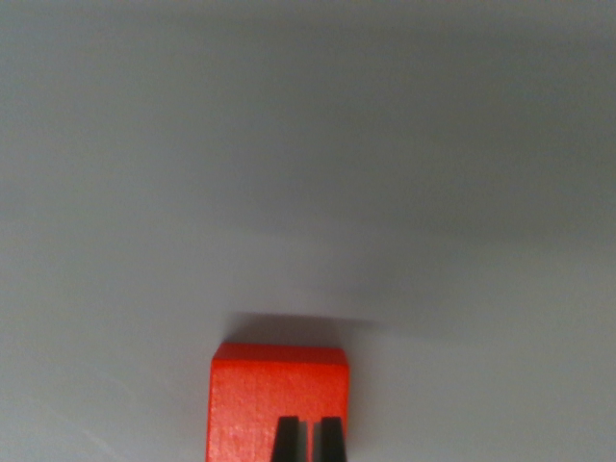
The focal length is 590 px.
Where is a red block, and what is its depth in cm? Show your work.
Pixel: (260, 382)
Opposite edges: (209, 401), (347, 408)
Apparent span = sqrt((347 - 209)**2 + (408 - 401)**2) = 138 px
True span ~ 4.4 cm
Distance from the camera = focal length * true span / apparent span = 590 * 4.4 / 138 = 18.8 cm
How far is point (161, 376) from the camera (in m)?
0.208
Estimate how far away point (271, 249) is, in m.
0.205
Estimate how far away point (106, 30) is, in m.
0.198
